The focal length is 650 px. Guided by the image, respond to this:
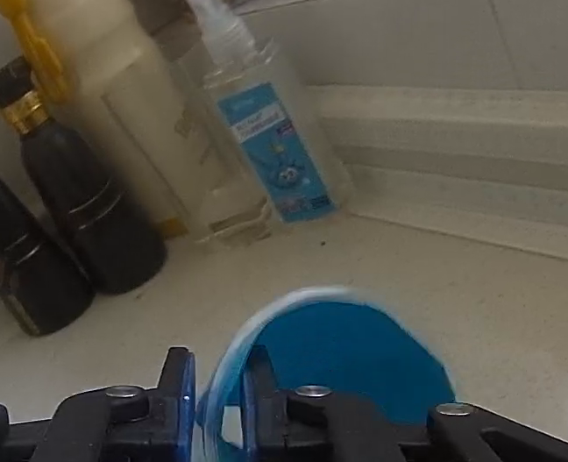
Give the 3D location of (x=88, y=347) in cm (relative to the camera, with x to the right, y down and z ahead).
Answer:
(-10.6, 6.4, 34.7)

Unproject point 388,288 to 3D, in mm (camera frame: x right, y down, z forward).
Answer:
(45, 25, 279)

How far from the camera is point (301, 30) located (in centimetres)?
32.2

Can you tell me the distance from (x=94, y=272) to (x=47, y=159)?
7.4 centimetres

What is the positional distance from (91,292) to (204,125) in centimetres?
12.3

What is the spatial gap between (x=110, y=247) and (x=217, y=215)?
0.065 meters

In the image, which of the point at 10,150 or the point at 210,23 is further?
the point at 10,150

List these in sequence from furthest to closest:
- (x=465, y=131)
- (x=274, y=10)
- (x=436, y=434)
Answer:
(x=274, y=10), (x=465, y=131), (x=436, y=434)

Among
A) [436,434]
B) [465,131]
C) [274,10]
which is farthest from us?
[274,10]

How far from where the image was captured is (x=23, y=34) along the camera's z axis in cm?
33.5

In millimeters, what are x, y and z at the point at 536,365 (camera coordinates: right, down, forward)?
(86, 45, 209)

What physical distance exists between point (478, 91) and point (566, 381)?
125 mm

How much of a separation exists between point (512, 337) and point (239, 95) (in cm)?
16.6

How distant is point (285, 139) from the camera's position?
0.315 m

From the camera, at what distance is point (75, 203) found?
359 mm

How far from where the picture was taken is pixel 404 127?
0.293 meters

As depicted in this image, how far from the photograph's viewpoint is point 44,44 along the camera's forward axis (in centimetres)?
33.5

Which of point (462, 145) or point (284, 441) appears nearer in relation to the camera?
point (284, 441)

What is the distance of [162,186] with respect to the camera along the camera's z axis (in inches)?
14.92

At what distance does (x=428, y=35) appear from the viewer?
265 millimetres

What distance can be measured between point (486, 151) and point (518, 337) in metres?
0.081

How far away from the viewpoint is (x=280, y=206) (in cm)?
34.1

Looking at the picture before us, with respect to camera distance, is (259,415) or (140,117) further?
(140,117)
